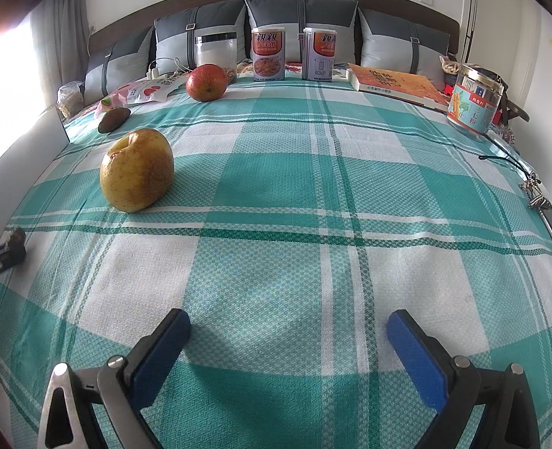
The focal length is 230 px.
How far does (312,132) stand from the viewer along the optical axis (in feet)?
0.766

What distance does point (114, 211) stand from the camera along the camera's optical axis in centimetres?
16.5

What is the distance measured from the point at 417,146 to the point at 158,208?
273 millimetres

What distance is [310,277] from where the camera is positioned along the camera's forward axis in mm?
121

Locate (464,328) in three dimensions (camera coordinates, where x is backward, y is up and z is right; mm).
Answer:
(-91, -57, 108)

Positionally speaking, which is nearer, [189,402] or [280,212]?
[189,402]

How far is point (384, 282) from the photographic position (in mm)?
116

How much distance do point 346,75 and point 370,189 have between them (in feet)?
1.426

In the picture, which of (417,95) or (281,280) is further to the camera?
(417,95)

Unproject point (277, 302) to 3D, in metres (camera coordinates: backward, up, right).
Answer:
(-0.112, -0.039, 0.001)

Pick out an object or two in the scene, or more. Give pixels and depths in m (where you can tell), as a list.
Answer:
- cloth [284,250]: 0.134 m
- orange book [398,83]: 0.370 m
- labelled jar [473,102]
- clear jar [216,53]

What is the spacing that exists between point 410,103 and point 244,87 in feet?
1.028

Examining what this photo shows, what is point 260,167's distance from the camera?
0.624 ft

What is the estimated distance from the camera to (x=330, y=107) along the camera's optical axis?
0.967 ft

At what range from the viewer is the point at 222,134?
23.7 centimetres

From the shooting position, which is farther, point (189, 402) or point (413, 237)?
point (413, 237)

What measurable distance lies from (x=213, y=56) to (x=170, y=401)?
510mm

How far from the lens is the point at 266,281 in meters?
0.121
